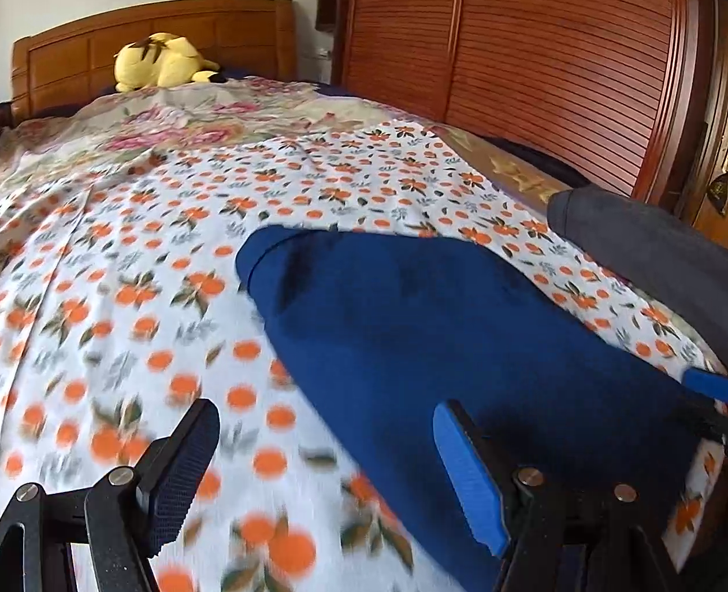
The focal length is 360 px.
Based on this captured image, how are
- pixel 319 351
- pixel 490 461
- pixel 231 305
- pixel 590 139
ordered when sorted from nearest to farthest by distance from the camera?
1. pixel 490 461
2. pixel 319 351
3. pixel 231 305
4. pixel 590 139

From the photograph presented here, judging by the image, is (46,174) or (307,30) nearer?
(46,174)

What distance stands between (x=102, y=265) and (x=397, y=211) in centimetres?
36.1

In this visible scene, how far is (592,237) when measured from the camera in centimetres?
40.8

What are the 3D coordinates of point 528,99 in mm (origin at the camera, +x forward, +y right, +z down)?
(747, 437, -506)

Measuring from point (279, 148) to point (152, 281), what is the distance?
0.422 metres

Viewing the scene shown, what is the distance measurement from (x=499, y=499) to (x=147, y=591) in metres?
0.076

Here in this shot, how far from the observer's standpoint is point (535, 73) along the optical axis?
0.699 m

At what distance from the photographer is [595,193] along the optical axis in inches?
15.94

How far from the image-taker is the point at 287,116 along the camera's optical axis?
0.886 meters

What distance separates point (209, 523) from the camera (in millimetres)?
142

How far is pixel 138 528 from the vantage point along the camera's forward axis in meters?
0.053

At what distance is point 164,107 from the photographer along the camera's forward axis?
0.939 m

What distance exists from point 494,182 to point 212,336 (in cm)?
54.2

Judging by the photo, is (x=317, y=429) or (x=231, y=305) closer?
(x=317, y=429)

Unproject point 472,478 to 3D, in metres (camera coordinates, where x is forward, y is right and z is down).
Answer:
(0.084, 0.030, 0.048)

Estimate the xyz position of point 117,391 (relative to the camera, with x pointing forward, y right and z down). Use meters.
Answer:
(0.195, -0.168, 0.064)

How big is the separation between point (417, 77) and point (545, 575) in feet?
4.328

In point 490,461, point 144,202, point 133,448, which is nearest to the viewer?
point 490,461

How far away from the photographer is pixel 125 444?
16.6cm

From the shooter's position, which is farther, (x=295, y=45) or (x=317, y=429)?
(x=295, y=45)

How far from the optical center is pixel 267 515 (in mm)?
152

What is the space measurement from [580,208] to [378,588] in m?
0.480
